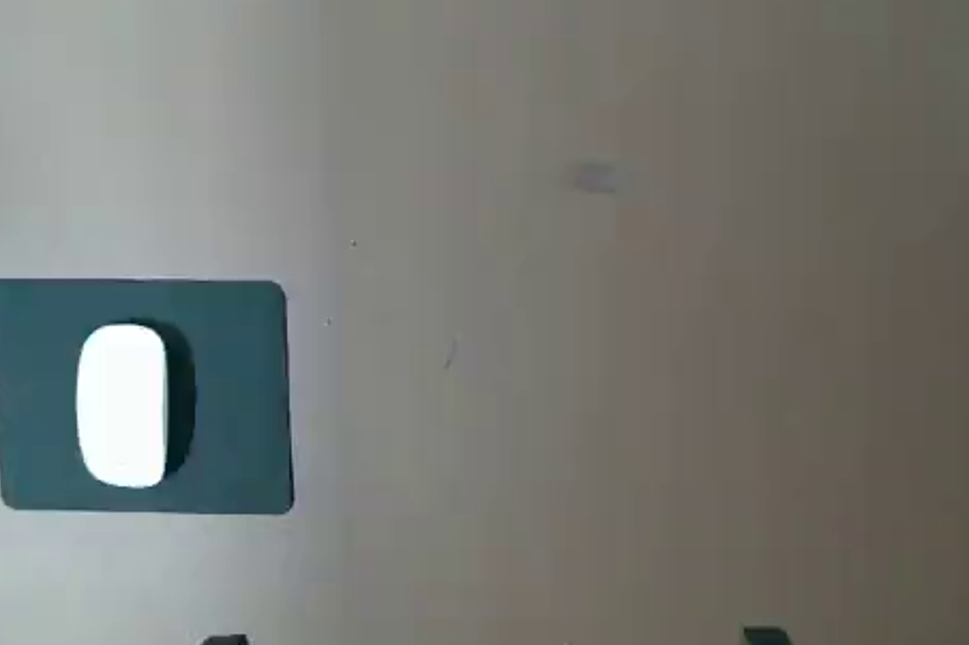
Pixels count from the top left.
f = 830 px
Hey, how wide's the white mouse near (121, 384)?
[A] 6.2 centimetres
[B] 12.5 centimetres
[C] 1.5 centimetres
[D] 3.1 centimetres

[A]

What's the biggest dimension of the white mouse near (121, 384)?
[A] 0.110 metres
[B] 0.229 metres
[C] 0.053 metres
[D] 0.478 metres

[A]

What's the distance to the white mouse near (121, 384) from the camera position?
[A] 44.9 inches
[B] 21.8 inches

[B]

